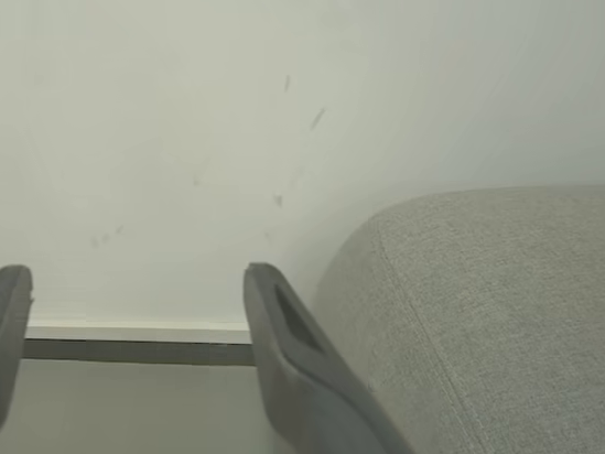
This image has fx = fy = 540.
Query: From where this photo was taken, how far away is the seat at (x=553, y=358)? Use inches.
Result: 12.0
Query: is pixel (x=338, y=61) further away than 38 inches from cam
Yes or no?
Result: no
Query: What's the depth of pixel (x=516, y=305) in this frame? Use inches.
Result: 13.3
